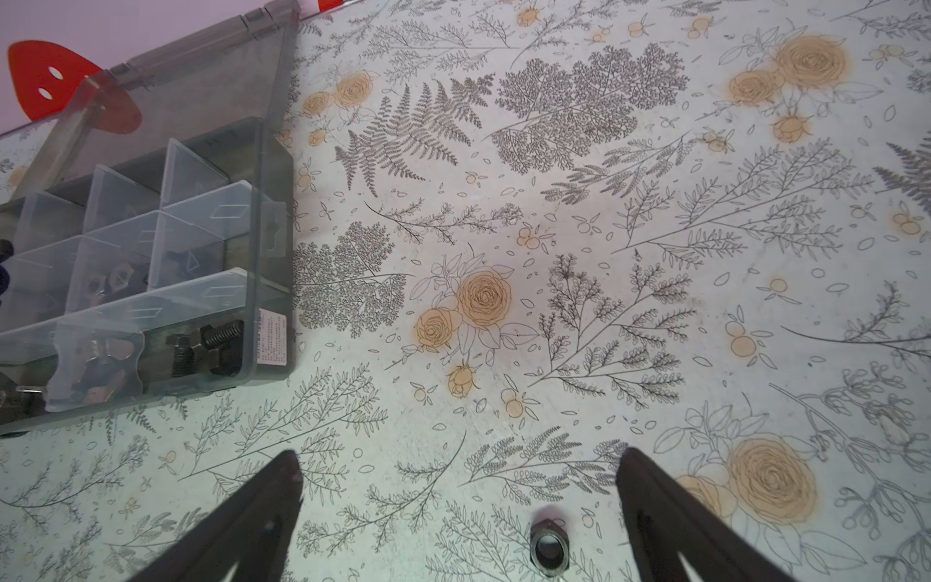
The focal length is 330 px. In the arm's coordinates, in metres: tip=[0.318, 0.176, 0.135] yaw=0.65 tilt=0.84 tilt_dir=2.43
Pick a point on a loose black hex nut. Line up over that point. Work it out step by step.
Loose black hex nut: pixel (534, 544)
Spot straight below the gripper: (501, 437)
Gap right in the image ≈ 0.016 m
Gap up in the image ≈ -0.050 m
Image right, in the arm's axes = (cos(yaw), sin(yaw)) = (cos(0.65), sin(0.65)) = (0.796, 0.605)
Image up, in the arm's axes = (-sin(yaw), cos(yaw)) = (-0.605, 0.796)
Move = gap right × image right + gap up × image up = 0.016 × (0.796, 0.605) + (-0.050) × (-0.605, 0.796) = (0.043, -0.030) m
New position = tip + move = (0.318, 0.176) + (0.043, -0.030) = (0.361, 0.146) m
Length of the move = √(0.043² + (-0.030)²) = 0.052 m
Lined up already (within 0.02 m)? 0.052 ≥ 0.02, so no
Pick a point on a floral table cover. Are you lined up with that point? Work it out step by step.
Floral table cover: pixel (655, 227)
Spot straight below the gripper: (501, 437)
Gap right in the image ≈ 0.111 m
Gap up in the image ≈ 0.123 m
Image right, in the arm's axes = (cos(yaw), sin(yaw)) = (cos(0.65), sin(0.65)) = (0.796, 0.605)
Image up, in the arm's axes = (-sin(yaw), cos(yaw)) = (-0.605, 0.796)
Move = gap right × image right + gap up × image up = 0.111 × (0.796, 0.605) + 0.123 × (-0.605, 0.796) = (0.014, 0.165) m
New position = tip + move = (0.318, 0.176) + (0.014, 0.165) = (0.332, 0.341) m
Length of the move = √(0.014² + 0.165²) = 0.166 m
Lined up (within 0.02 m)? 0.166 ≥ 0.02, so no
